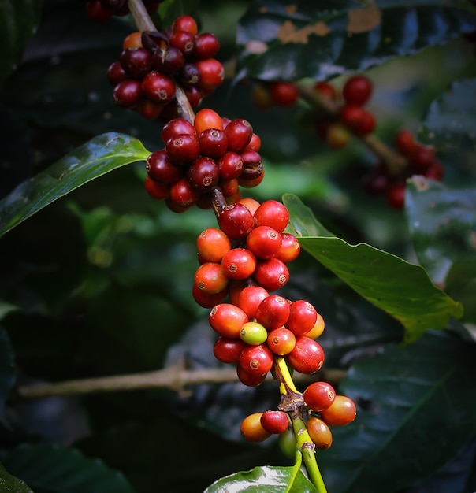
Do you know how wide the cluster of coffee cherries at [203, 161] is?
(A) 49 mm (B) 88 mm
A
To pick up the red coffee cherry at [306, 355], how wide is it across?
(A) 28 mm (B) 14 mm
B
